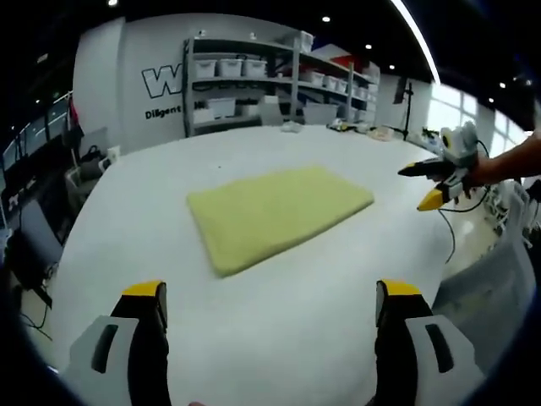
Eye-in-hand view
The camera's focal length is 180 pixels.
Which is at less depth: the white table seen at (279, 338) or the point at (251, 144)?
the white table seen at (279, 338)
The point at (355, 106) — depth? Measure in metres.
That's 3.764 metres.
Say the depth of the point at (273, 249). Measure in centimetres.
I'd estimate 25.0 centimetres.
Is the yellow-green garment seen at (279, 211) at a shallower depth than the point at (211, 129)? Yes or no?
Yes.
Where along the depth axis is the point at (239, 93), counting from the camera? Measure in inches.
Somewhere near 95.3 inches.
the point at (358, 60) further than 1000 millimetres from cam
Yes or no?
Yes.
